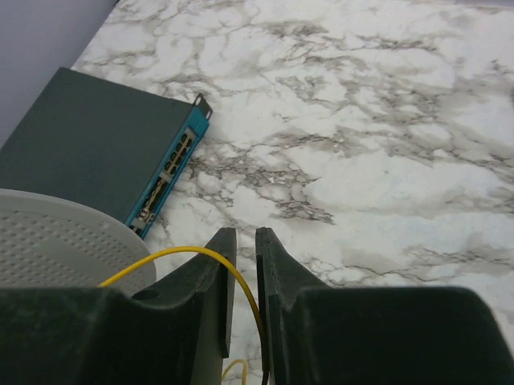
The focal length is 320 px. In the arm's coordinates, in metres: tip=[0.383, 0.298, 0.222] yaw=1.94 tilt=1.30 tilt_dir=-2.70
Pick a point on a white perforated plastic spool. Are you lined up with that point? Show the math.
White perforated plastic spool: pixel (58, 242)
Spot straight below the gripper: (306, 289)
Offset right in the picture ≈ -0.081 m
Offset up in the picture ≈ -0.004 m
Picture right, in the arm's axes = (cos(yaw), sin(yaw)) = (cos(1.94), sin(1.94)) = (-0.361, 0.933)
Picture up, in the arm's axes = (-sin(yaw), cos(yaw)) = (-0.933, -0.361)
Move = offset right × picture right + offset up × picture up = -0.081 × (-0.361, 0.933) + (-0.004) × (-0.933, -0.361) = (0.033, -0.074) m
Goal = tip + move = (0.383, 0.298) + (0.033, -0.074) = (0.416, 0.224) m
Length of the move = √(0.033² + (-0.074)²) = 0.081 m
Lined up (within 0.02 m)? 0.081 ≥ 0.02, so no
